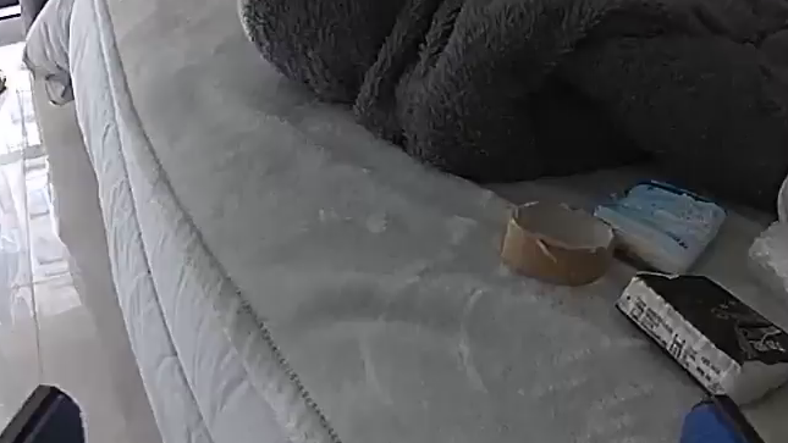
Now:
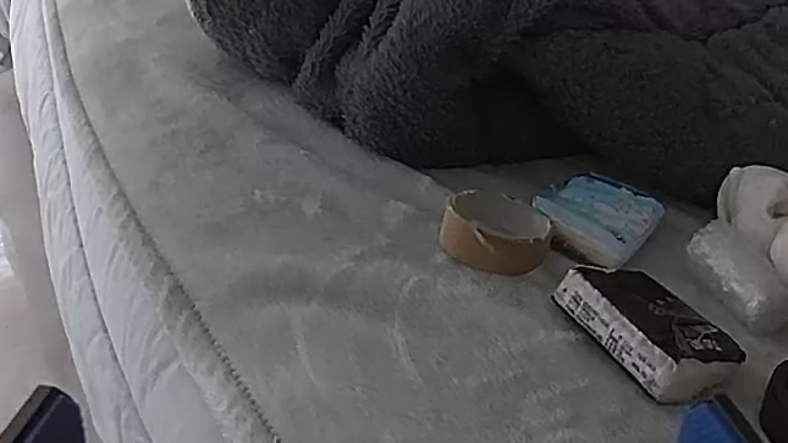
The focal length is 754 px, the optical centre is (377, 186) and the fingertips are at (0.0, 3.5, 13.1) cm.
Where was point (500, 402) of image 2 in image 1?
[565, 410]
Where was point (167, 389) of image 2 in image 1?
[237, 409]
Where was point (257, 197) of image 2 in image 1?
[321, 217]
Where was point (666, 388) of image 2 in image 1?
[731, 390]
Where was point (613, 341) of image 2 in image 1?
[677, 346]
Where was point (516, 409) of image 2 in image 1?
[581, 417]
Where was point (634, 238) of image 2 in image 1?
[696, 243]
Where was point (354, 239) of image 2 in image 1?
[419, 255]
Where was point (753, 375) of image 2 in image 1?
out of view
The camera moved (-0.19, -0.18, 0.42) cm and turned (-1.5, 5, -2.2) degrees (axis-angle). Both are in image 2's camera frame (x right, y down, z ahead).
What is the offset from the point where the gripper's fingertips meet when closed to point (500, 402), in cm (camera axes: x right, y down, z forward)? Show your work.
Match in image 1: (565, 410)
Lens distortion: too large to triangulate
Estimated depth ≈ 26.9 cm
Right of the camera ≈ 4.6 cm
Down from the camera ≈ 8.0 cm
Offset = (right, down, depth) − fingertips = (4.6, 8.0, 26.9) − (0.0, 3.5, 13.1) = (4.6, 4.5, 13.8) cm
Would the fingertips close on that exact spot? no
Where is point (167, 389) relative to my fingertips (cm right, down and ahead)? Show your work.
Match in image 1: (237, 409)
Lens distortion: small
Corrected for the turn = (237, 409) rotated by (1.5, -5, 2.2) degrees = (161, 385)
Parallax in x = 161 − 167 = -6 px, too small to triangulate
Estimated depth ≈ 31.2 cm
Right of the camera ≈ -9.1 cm
Down from the camera ≈ 8.9 cm
Offset = (right, down, depth) − fingertips = (-9.1, 8.9, 31.2) − (0.0, 3.5, 13.1) = (-9.1, 5.4, 18.1) cm
Would the fingertips close on that exact spot? no
